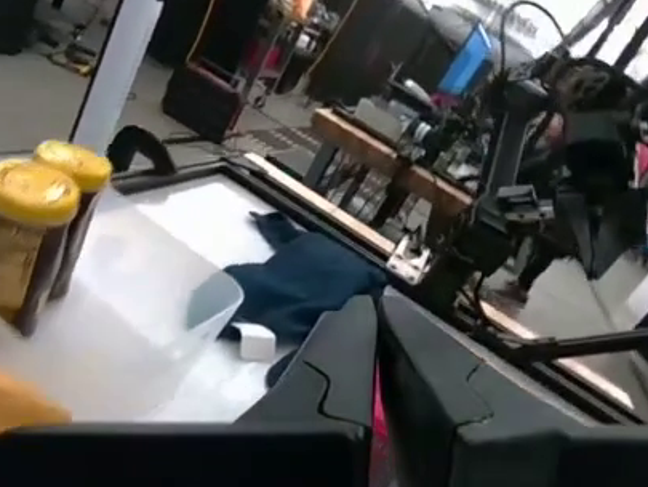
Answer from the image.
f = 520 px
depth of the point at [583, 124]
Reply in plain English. Seen from the camera, the point at [583, 124] lies at a depth of 17.8 inches.
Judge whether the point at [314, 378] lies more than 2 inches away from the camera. Yes.
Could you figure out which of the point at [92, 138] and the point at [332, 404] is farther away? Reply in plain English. Of the point at [92, 138] and the point at [332, 404], the more remote from the camera is the point at [92, 138].
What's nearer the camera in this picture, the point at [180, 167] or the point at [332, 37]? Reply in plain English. Depth-wise, of the point at [180, 167] and the point at [332, 37], the nearer is the point at [180, 167].
